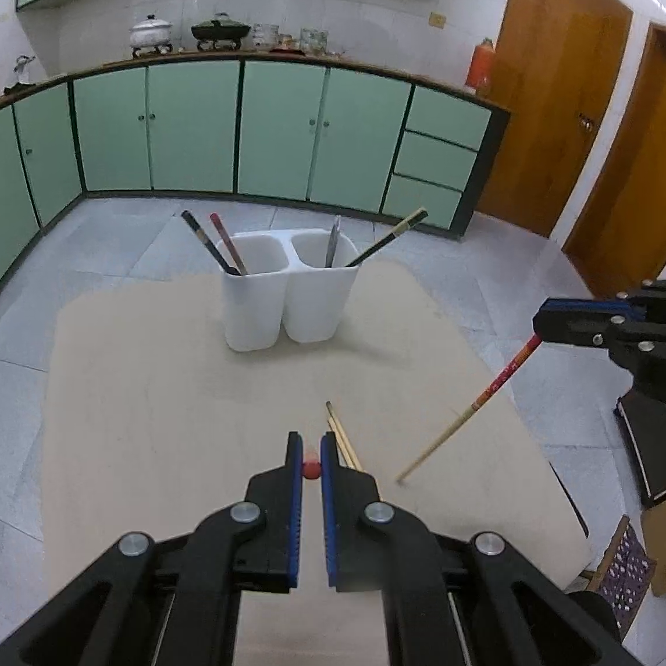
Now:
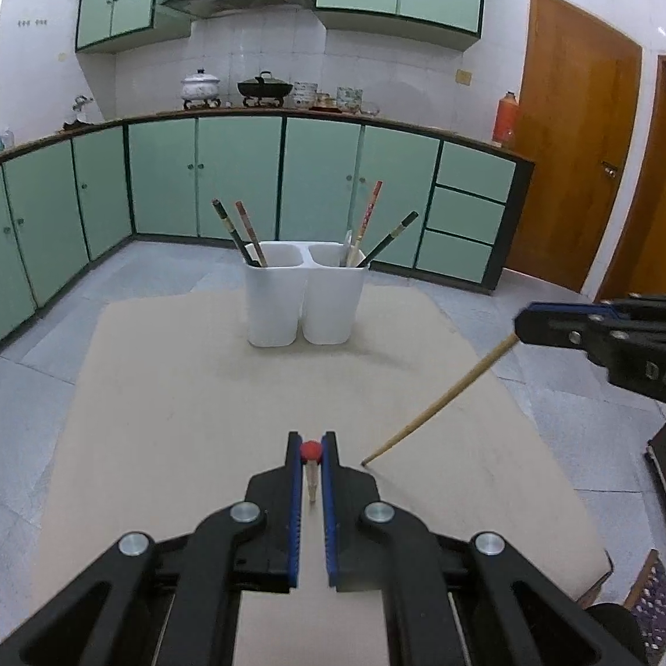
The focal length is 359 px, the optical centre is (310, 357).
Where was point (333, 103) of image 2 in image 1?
[295, 45]
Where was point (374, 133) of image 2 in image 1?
[340, 76]
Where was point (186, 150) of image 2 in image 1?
[136, 100]
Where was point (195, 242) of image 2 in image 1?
[150, 195]
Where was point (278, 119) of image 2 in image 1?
[235, 63]
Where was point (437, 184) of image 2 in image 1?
[406, 129]
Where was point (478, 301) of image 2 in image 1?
[446, 247]
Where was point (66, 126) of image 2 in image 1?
[6, 91]
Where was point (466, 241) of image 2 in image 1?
[435, 187]
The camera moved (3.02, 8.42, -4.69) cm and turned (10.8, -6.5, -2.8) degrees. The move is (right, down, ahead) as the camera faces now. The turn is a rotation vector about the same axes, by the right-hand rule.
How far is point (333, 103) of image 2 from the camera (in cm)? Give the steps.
In image 1: (295, 45)
Lens distortion: too large to triangulate
Estimated depth ≈ 146.9 cm
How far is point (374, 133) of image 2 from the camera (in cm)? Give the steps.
In image 1: (340, 76)
Lens distortion: too large to triangulate
Estimated depth ≈ 136.6 cm
